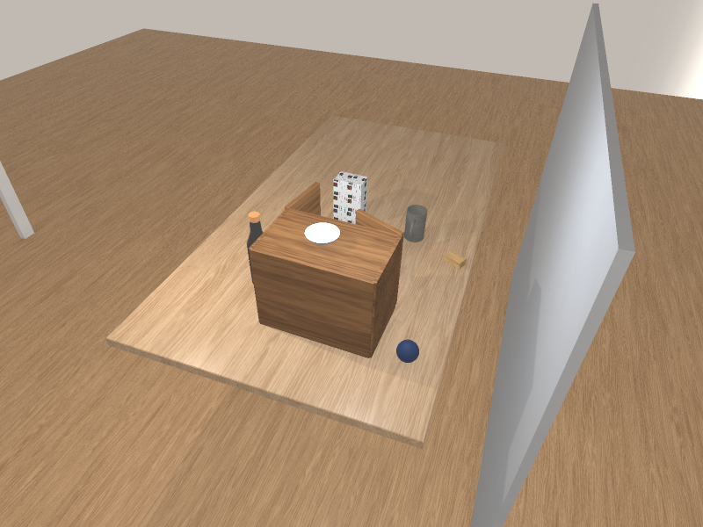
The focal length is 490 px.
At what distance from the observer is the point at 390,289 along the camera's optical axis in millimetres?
1240

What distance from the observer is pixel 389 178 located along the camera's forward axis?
193.6cm

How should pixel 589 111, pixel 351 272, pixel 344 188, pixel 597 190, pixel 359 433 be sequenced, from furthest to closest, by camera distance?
pixel 359 433, pixel 344 188, pixel 589 111, pixel 351 272, pixel 597 190

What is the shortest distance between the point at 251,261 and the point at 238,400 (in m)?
1.013

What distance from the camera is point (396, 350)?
3.958 feet

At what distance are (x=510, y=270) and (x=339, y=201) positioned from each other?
54.75 inches

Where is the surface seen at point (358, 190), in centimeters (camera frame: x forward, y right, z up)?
(158.3, 2.1, 23.7)

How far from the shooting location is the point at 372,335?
1176mm

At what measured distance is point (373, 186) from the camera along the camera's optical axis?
1.886 metres

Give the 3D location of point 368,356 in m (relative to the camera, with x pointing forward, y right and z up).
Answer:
(1.222, 0.043, -0.231)

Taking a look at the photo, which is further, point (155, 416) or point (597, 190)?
point (155, 416)

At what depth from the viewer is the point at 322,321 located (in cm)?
121.0

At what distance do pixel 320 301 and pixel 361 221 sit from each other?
261mm

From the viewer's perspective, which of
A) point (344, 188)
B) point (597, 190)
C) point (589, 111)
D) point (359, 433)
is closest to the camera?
point (597, 190)

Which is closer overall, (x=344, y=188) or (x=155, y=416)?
(x=344, y=188)

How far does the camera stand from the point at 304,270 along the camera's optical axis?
1126mm

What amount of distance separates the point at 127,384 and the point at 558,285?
69.27 inches

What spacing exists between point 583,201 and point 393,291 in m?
0.507

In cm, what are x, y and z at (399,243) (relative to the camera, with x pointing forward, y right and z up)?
(120.0, 11.7, 4.8)

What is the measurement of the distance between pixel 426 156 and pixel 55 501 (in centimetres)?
187.6

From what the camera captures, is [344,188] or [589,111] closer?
[589,111]

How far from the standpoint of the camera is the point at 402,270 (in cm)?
149.9

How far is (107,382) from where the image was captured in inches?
80.63
